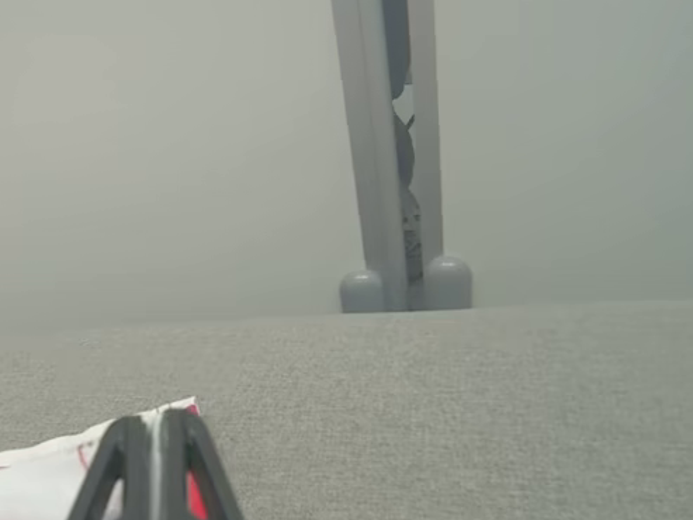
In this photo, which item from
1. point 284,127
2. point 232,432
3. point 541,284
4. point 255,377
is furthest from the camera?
point 541,284

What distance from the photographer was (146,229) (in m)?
0.670

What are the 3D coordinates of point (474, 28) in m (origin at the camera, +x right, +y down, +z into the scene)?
(0.086, -0.165, 0.580)

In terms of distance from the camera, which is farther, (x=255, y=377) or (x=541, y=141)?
(x=541, y=141)

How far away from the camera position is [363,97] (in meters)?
0.604

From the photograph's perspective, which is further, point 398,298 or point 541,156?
point 398,298

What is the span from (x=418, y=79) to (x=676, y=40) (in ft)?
0.552

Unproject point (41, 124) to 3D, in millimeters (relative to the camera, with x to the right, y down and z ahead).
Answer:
(-279, -132, 626)

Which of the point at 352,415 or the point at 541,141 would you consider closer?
the point at 352,415

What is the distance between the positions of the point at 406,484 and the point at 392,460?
0.014 m

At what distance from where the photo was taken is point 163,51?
0.590m

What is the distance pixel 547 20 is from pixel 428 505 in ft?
1.408

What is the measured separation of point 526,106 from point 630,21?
81 millimetres

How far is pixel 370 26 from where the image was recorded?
1.905 ft

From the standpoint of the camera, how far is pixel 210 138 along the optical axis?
2.046 ft

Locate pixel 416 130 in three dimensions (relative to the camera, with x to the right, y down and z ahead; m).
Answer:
(0.051, -0.103, 0.621)

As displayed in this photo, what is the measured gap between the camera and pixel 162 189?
64.8 centimetres

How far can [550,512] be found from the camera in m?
0.235

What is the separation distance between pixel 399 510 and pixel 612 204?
0.454 metres

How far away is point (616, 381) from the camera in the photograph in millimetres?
299

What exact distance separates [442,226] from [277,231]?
0.463 feet

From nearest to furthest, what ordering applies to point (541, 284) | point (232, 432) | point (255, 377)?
point (232, 432) < point (255, 377) < point (541, 284)

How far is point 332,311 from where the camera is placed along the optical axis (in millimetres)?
696
